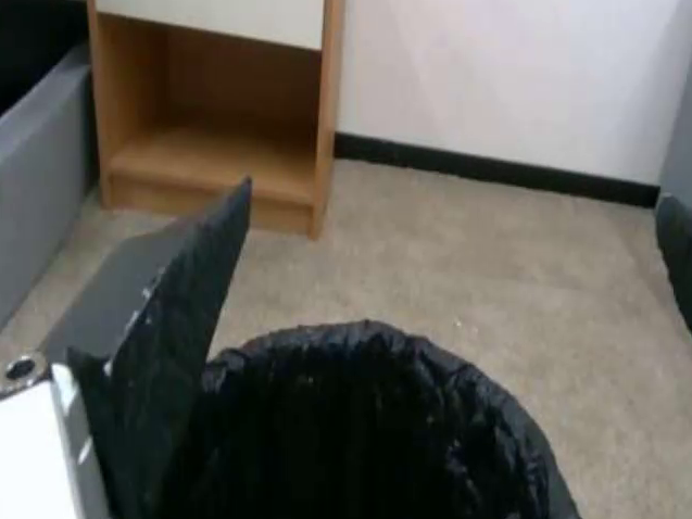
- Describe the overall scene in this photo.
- The camera looks down past dark gripper fingers at a round opening lined with a black plastic bag. Behind it is a beige floor, with a wooden cabinet that has an open shelf and a white front panel. A white wall with a black baseboard runs along the back, and there are grey surfaces at the left and right edges.
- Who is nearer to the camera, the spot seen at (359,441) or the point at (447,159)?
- the spot seen at (359,441)
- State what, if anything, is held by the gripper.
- The gripper doesn't appear to be holding anything.
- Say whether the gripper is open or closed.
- It looks open.
